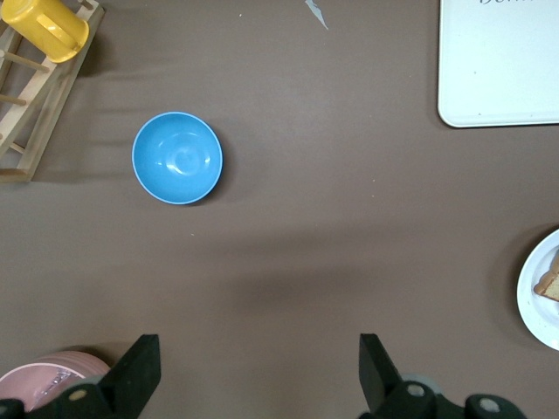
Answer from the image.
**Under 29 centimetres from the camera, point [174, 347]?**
no

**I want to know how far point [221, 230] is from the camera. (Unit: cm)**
55.7 centimetres

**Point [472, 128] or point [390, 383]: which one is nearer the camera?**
point [390, 383]

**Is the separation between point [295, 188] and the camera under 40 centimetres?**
no

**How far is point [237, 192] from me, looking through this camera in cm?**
54.8 centimetres

